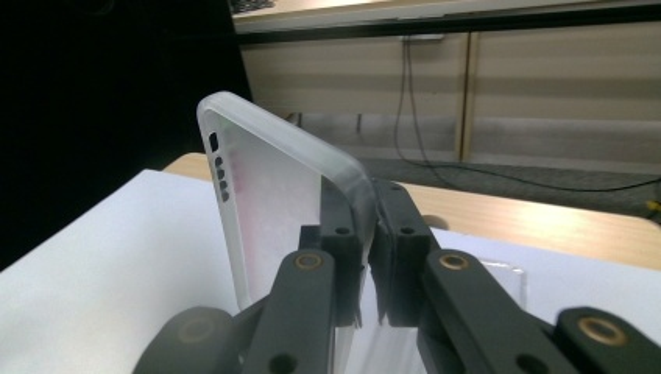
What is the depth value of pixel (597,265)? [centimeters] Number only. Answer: 33.7
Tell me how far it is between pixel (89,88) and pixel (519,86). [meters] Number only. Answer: 1.515
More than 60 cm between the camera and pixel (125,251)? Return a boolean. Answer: False
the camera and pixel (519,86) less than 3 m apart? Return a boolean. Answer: True
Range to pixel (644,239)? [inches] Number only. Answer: 14.9
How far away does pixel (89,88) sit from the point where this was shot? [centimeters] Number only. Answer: 106.2
